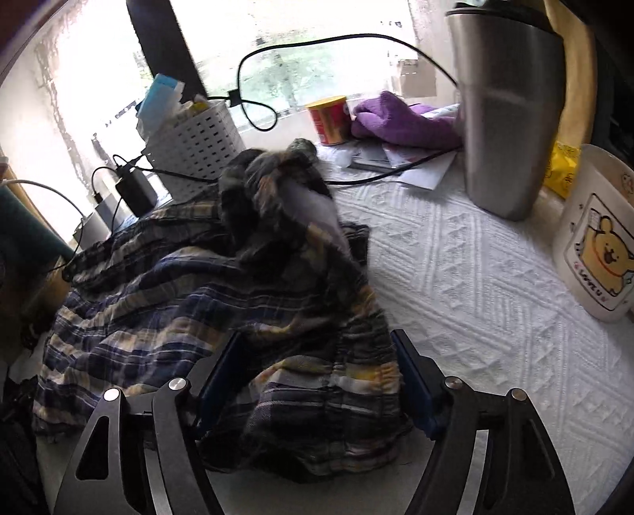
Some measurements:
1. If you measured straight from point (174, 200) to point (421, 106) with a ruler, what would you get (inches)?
Looks like 14.3 inches.
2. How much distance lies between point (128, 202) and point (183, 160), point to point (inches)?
Around 5.8 inches, point to point.
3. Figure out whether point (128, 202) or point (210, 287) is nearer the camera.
Point (210, 287) is closer to the camera.
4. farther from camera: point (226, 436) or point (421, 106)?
Point (421, 106), I'd say.
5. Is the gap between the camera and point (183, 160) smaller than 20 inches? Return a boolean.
true
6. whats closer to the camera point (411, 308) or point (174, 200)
Point (411, 308), I think.
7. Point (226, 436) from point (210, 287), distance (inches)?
My estimate is 3.2 inches.
